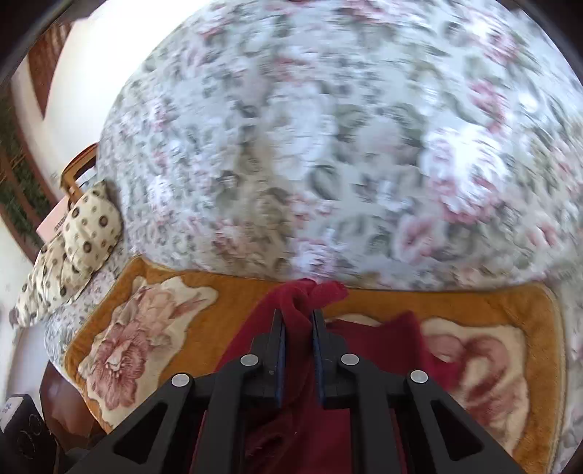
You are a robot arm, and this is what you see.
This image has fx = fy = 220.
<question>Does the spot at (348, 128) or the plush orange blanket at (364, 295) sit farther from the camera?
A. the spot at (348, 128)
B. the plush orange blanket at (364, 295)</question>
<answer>B. the plush orange blanket at (364, 295)</answer>
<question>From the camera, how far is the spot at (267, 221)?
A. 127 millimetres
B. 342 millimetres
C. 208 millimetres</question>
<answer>B. 342 millimetres</answer>
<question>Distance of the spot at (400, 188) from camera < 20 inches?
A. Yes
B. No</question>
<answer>A. Yes</answer>
